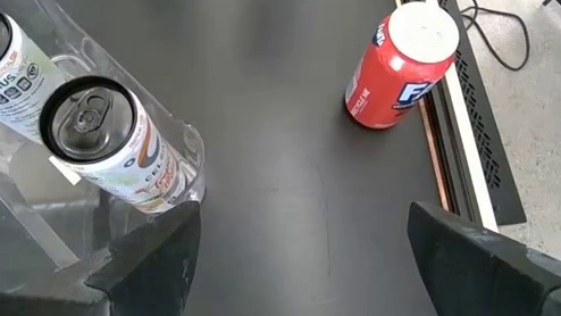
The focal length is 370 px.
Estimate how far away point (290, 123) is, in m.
0.385
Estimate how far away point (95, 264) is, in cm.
6.7
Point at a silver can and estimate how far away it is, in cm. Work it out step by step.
Position in the image: (100, 135)
Opposite edges: (90, 180), (142, 108)
Apparent span = sqrt((142 - 90)^2 + (180 - 108)^2) = 89 px
Physical span ≈ 5.1 cm
Depth = focal length * physical span / apparent span = 370 * 5.1 / 89 = 21.2 cm
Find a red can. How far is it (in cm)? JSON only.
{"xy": [408, 57], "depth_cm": 27.3}
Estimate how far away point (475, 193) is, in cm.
35.2
